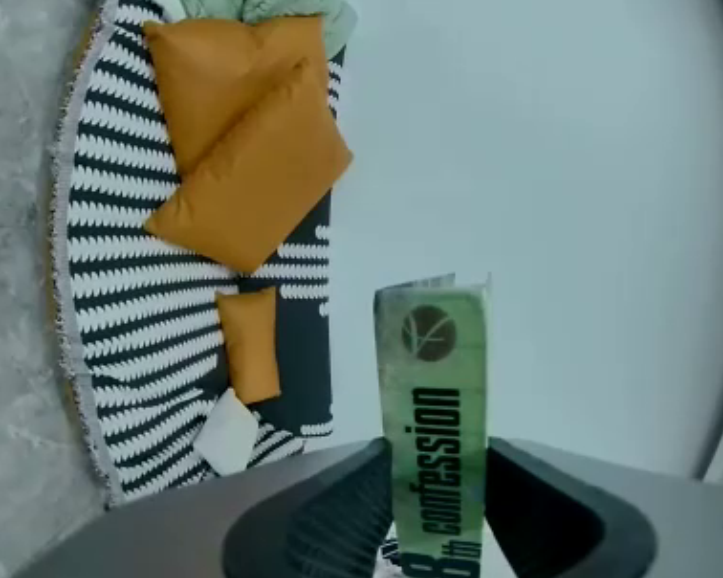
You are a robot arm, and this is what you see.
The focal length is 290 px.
The depth at the point at column 540, row 408 is 87.2 cm.
The depth at the point at column 461, row 46 is 82.6 cm.
From the camera's viewpoint, the closer of the point at column 410, row 291 and the point at column 635, row 330 is the point at column 410, row 291.
The direct distance between the point at column 465, row 134 and the point at column 530, row 383 works out to 90.3 cm.
The z-distance from the camera to the point at column 582, row 475 is 5.6 cm.
From the viewpoint of this photo, the point at column 465, row 134 is 85.5 cm away.
The point at column 530, row 383 appears at a camera distance of 87.4 cm.
Taking depth into account, the point at column 582, row 475 and the point at column 461, row 46 are 123.5 cm apart.
